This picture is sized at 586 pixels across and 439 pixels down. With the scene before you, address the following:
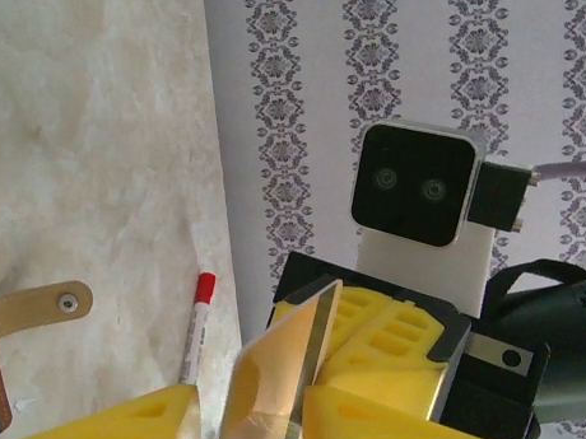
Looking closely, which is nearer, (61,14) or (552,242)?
(61,14)

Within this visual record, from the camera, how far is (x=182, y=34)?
21.31 inches

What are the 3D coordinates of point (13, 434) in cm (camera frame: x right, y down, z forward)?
(-14.7, 11.3, 24.8)

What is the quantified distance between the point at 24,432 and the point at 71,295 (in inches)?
3.26

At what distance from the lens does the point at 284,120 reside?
71.4 cm

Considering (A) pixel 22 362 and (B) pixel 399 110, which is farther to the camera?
(B) pixel 399 110

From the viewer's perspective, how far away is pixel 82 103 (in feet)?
1.10

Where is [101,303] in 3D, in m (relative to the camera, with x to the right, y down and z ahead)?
(-0.136, 0.060, 0.344)

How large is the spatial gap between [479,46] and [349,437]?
2.245 ft

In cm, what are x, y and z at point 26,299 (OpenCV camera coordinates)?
(-13.8, 4.1, 24.6)

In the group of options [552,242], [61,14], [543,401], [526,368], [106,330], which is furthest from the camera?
[552,242]

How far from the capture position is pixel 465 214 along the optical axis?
0.19m

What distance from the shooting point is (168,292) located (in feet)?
1.52

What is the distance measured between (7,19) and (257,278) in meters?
0.55

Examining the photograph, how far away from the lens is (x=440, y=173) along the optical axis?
0.619 feet

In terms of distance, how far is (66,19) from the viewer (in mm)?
320

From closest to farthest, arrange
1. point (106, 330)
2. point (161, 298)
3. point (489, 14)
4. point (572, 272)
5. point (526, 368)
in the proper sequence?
1. point (526, 368)
2. point (572, 272)
3. point (106, 330)
4. point (161, 298)
5. point (489, 14)

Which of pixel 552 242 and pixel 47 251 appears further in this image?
pixel 552 242

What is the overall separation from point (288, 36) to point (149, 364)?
48.1 cm

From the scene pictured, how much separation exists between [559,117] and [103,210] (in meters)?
0.58

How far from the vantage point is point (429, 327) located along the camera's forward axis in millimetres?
157

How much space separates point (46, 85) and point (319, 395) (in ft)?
0.94

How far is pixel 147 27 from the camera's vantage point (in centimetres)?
44.8
